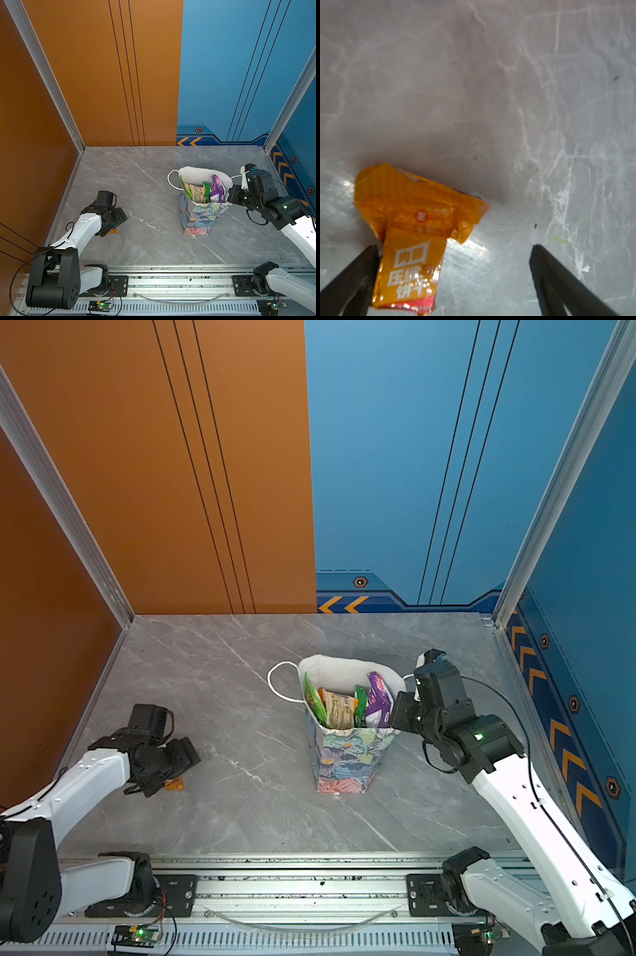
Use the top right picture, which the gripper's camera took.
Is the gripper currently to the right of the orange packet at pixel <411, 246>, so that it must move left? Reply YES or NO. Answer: YES
